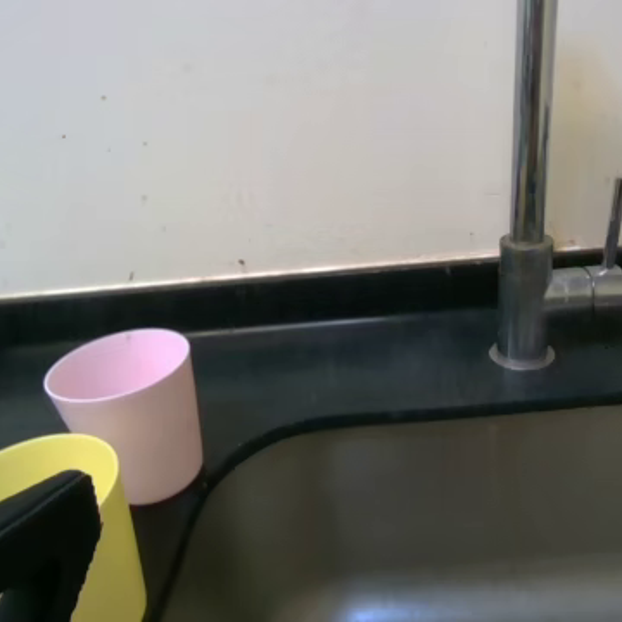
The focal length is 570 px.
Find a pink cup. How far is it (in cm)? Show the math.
Location: (125, 374)
Endpoints: (101, 339), (188, 485)
Size in the image = √((188 - 101)² + (485 - 339)²) = 170 px
True size ≈ 10.0 cm
Distance = focal length · true size / size in the image = 570 · 10.0 / 170 = 33.5 cm
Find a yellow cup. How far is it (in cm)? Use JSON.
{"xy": [25, 463], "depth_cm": 25.3}
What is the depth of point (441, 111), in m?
0.443
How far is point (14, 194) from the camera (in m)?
0.462
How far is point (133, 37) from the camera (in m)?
0.415
